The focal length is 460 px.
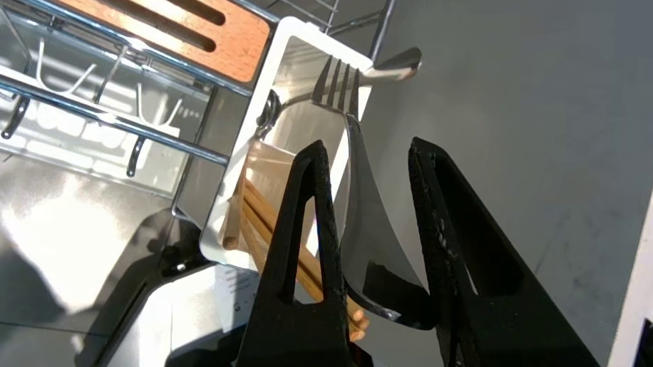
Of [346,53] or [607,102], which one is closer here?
[607,102]

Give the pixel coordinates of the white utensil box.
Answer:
(283,64)

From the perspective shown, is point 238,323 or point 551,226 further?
point 238,323

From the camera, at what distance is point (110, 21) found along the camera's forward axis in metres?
0.257

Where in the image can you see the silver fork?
[368, 221]

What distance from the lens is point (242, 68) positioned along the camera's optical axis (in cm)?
28.7

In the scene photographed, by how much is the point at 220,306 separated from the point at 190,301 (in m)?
0.041

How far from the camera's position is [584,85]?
0.221 metres

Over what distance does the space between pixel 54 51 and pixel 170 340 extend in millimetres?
387

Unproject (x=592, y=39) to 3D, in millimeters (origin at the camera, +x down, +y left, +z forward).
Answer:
(-71, -131, 224)

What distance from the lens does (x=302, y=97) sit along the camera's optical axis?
1.205 feet

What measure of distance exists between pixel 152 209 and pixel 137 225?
0.038 meters

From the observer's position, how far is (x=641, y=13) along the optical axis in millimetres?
203

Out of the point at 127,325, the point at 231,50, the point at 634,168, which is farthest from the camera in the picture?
the point at 127,325

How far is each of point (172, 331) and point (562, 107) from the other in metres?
0.550

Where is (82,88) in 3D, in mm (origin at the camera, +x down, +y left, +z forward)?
(-119, 307, 584)

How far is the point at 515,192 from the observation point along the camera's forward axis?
238 mm

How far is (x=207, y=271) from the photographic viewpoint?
2.046ft

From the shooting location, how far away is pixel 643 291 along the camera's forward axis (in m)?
0.180
